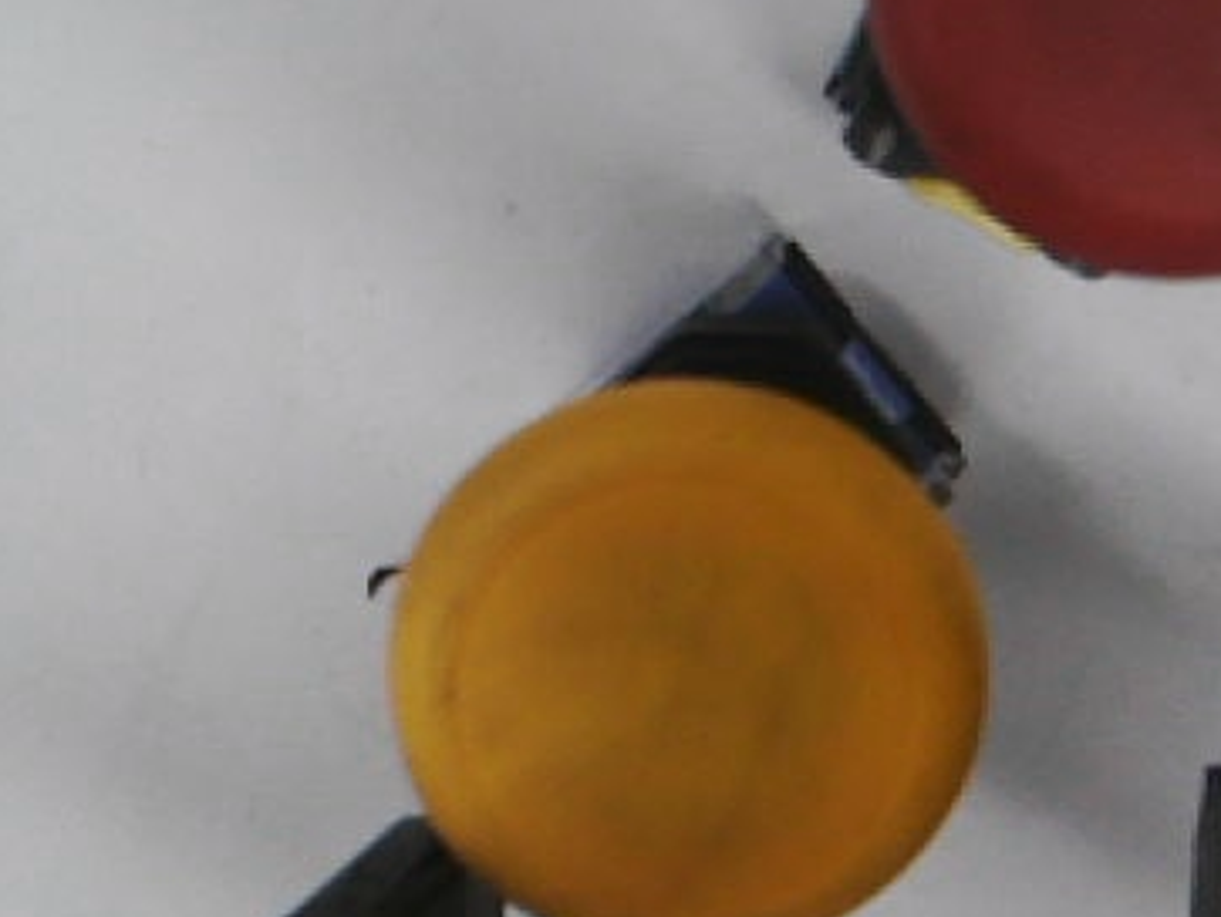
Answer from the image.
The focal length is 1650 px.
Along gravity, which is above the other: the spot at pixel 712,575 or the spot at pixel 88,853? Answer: spot at pixel 712,575
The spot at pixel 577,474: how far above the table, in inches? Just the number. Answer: 2.9
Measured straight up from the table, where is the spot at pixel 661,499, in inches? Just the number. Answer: 3.0
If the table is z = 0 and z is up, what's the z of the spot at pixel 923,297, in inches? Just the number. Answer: 0.0
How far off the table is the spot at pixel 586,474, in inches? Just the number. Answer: 2.9
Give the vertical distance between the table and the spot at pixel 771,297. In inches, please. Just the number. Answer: 0.9
